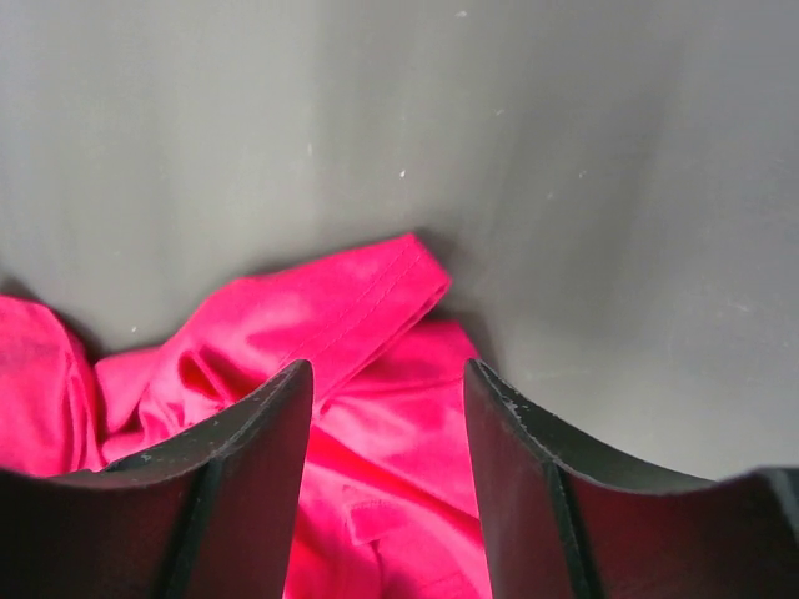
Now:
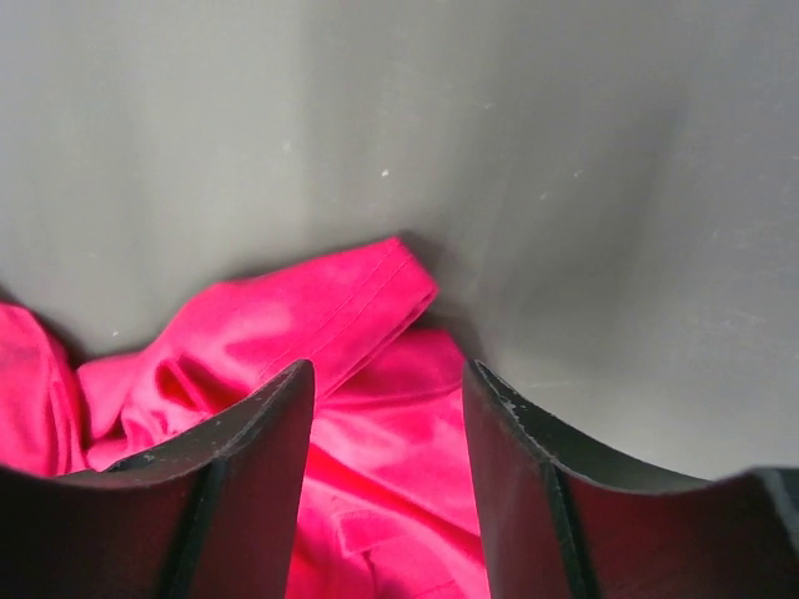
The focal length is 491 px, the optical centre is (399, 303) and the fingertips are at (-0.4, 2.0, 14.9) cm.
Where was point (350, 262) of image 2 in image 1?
[368, 257]
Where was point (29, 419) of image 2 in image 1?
[46, 414]
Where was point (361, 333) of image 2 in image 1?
[378, 323]
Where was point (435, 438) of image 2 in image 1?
[444, 426]
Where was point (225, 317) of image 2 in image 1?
[246, 310]
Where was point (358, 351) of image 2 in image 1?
[375, 340]
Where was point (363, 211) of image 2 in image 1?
[381, 209]
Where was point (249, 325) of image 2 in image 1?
[270, 316]
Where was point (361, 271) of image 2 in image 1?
[378, 265]
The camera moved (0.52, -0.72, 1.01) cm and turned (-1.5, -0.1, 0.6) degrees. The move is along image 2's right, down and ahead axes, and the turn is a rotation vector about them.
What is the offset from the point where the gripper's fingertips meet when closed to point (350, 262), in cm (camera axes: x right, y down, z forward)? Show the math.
Same point in image 1: (368, 257)
Lens distortion: small
With the camera's turn undone = (368, 257) rotated by (1.5, 0.1, -0.6) degrees = (368, 244)
Disparity in x = 368 - 350 = 18 px
Pixels from centre = 368 - 399 = -31 px
Depth = (focal length * move right - pixels from centre * move ahead) / disparity = (491 * 0.52 - (-31) * 1.01) / 18 = (255.32 - (-31.31)) / 18 = 286.63 / 18 = 15.9 cm
Right of the camera = (x - centre x) * depth / focal length = (350 - 399) * 15.9 / 491 = -1.6 cm
Down from the camera = (y - centre y) * depth / focal length = (262 - 303) * 15.9 / 491 = -1.3 cm
From the fingertips = (right, down, depth) - fingertips = (-1.6, -1.3, 15.9) - (-0.4, 2.0, 14.9) = (-1.2, -3.3, 1.0) cm
If I closed now, would that point be between the fingertips? no
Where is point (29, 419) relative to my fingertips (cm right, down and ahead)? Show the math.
Same point in image 1: (46, 414)
Lens distortion: small
With the camera's turn undone = (46, 414) rotated by (1.5, 0.1, -0.6) degrees = (50, 404)
Disparity in x = 50 - 29 = 21 px
Pixels from centre = 50 - 399 = -349 px
Depth = (focal length * move right - pixels from centre * move ahead) / disparity = (491 * 0.52 - (-349) * 1.01) / 21 = (255.32 - (-352.49)) / 21 = 607.81 / 21 = 28.9 cm
Right of the camera ≈ -22.1 cm
Down from the camera ≈ 7.0 cm
From the fingertips = (right, down, depth) - fingertips = (-22.1, 7.0, 28.9) - (-0.4, 2.0, 14.9) = (-21.7, 5.0, 14.0) cm
If I closed now, would that point be between the fingertips? no
